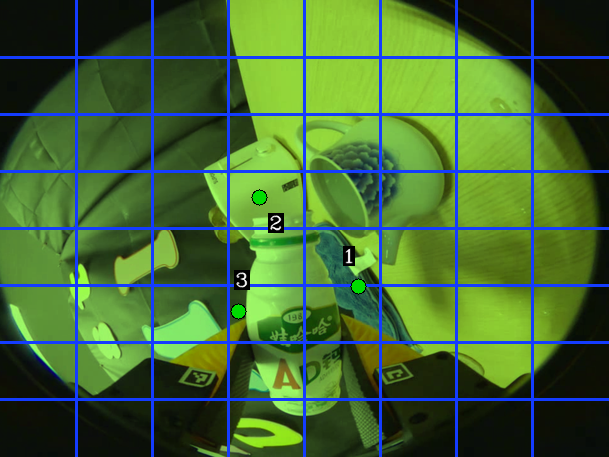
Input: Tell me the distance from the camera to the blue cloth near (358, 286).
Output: Estimated at 30.3 centimetres.
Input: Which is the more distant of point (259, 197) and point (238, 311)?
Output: Farther: point (238, 311)
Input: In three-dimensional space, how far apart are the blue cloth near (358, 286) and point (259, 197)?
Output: Looks like 23.7 centimetres.
